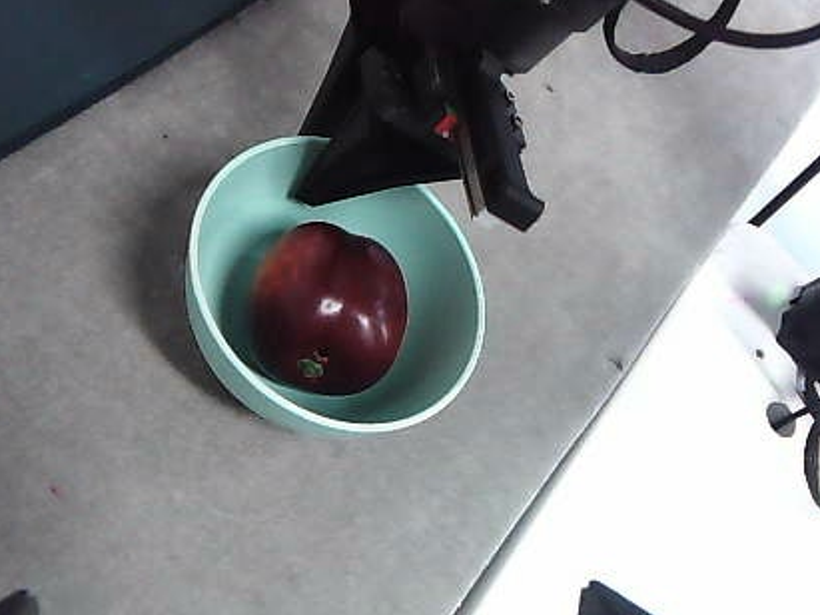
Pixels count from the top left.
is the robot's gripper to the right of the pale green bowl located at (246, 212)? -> Yep
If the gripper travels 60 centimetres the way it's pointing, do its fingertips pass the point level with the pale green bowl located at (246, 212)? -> Yep
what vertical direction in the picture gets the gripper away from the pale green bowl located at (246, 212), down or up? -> Down
